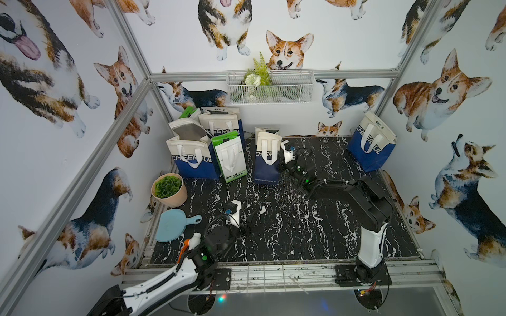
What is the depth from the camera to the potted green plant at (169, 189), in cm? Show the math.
Opposite edges: (169, 172), (169, 206)
True span: about 15.8 cm
Apparent span = 206 - 172 = 34 px
Focal length: about 200 px
Distance from the camera = focal length * true span / apparent span = 200 * 15.8 / 34 = 92.9 cm
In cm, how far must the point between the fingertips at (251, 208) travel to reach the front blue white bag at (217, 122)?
46.9
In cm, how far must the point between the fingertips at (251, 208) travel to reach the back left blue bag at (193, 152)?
35.9
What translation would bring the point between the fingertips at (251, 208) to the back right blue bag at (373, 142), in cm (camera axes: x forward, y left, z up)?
18.5, -59.3, 27.7
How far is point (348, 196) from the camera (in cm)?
53.3
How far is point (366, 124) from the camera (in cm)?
100.1
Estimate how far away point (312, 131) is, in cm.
125.8
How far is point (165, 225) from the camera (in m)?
0.896
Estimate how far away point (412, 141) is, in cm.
91.6
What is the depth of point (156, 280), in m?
0.522
